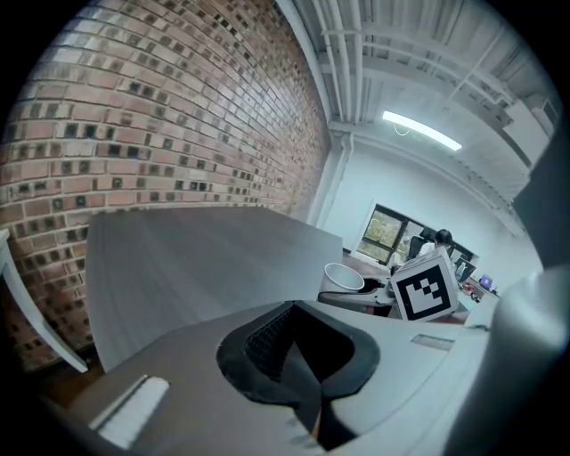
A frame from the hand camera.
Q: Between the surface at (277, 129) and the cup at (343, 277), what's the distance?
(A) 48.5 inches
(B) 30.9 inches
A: A
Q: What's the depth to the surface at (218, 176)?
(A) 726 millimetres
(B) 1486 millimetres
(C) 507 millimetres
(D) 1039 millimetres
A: A
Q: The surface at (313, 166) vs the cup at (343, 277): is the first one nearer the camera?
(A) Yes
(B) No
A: B
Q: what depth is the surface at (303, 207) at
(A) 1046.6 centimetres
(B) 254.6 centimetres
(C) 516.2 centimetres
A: B
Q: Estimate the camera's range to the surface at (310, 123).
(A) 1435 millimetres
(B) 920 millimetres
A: A
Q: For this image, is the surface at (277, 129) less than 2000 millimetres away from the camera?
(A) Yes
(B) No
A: A
